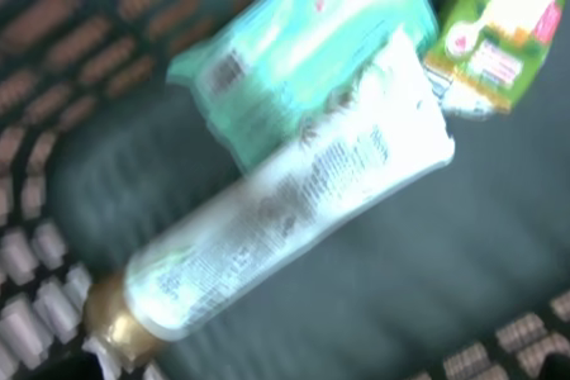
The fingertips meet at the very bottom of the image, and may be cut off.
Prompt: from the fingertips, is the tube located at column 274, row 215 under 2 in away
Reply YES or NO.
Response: NO

